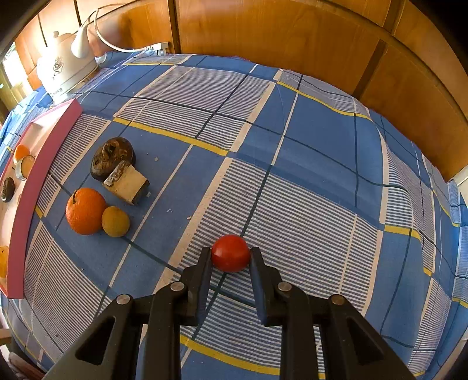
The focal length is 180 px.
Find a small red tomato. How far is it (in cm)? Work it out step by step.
Location: (231, 253)
Endpoints: (211, 253), (250, 253)
Span in the image = 250 - 211 = 39 px
Physical span ~ 2.6 cm
Distance = focal length * physical span / span in the image = 180 * 2.6 / 39 = 12.0 cm
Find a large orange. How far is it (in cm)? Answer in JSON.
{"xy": [85, 211], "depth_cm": 10.4}
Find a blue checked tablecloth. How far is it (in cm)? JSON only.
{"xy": [307, 164], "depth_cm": 16.0}
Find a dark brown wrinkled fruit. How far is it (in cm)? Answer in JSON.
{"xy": [113, 158], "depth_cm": 13.3}
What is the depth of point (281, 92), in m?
0.204
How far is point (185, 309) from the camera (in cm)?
6.8
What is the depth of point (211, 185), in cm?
14.9
